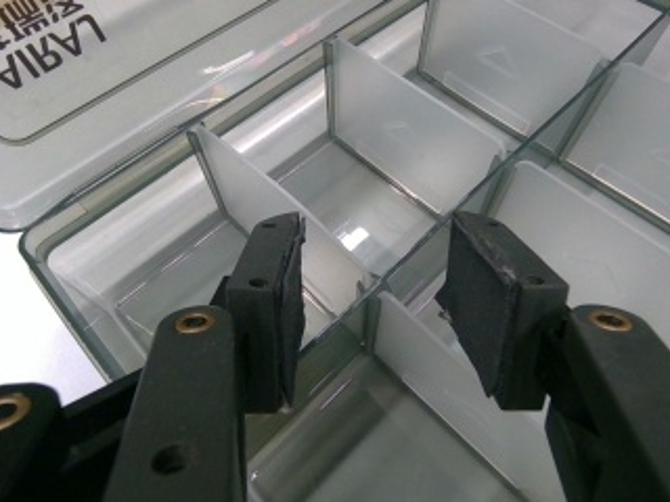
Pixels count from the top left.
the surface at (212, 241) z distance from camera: 5.8 inches.
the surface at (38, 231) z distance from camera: 3.9 inches.
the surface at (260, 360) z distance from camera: 2.7 inches.
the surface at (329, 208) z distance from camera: 6.0 inches.
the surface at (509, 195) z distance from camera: 4.6 inches.
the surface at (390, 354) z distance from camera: 4.5 inches.
